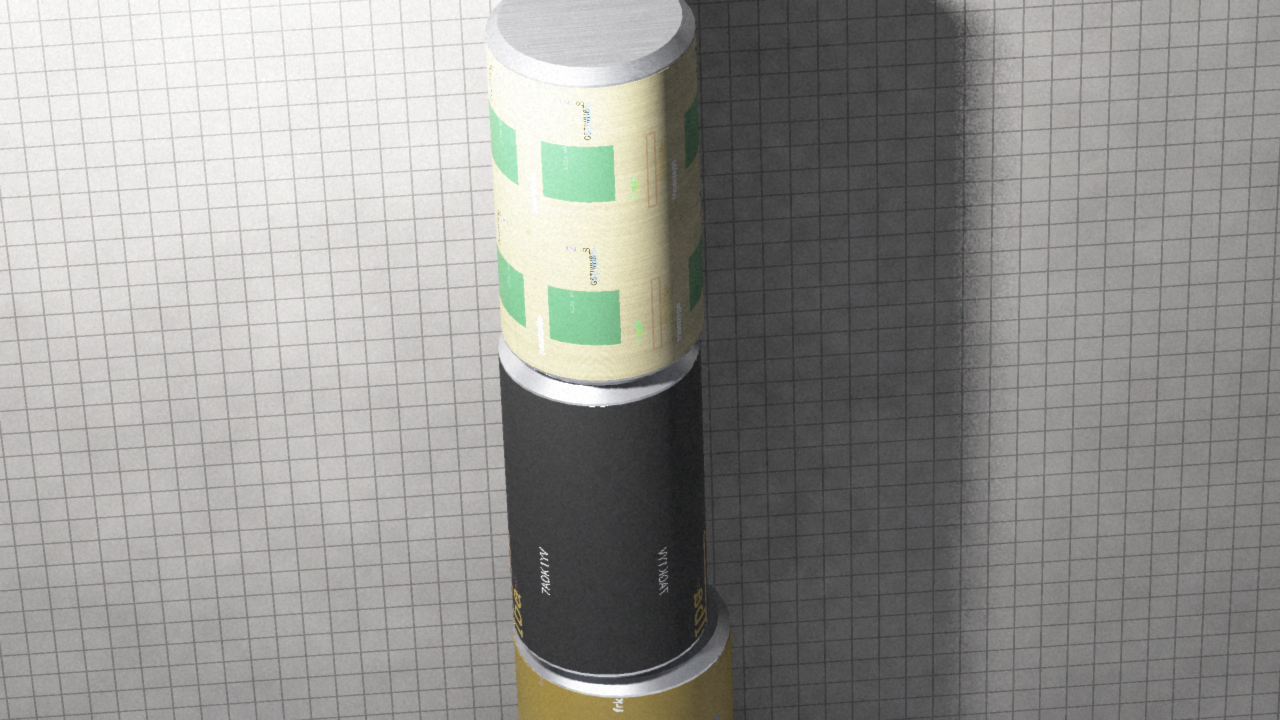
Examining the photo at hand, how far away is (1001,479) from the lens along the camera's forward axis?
1.871 metres

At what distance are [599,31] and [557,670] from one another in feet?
0.810

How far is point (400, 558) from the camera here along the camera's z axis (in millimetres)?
1872

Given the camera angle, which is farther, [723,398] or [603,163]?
[723,398]

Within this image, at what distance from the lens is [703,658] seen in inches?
70.52

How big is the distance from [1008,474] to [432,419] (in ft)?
0.673

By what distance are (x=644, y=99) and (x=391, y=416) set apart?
0.232m

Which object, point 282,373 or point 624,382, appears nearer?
point 624,382

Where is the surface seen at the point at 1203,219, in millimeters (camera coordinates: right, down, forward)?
(192, -48, 1811)

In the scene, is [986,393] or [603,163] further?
[986,393]

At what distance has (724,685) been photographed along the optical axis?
5.932 ft

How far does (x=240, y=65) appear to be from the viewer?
1746 mm

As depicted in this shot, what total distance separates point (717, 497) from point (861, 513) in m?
0.052

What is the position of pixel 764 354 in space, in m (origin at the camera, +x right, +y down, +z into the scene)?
(0.043, -0.002, 1.831)

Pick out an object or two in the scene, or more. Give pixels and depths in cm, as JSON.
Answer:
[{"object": "can", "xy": [596, 185], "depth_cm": 165.8}]

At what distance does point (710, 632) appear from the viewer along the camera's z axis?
1.799 meters

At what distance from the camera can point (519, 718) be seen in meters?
1.825

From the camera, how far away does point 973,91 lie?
5.818 feet
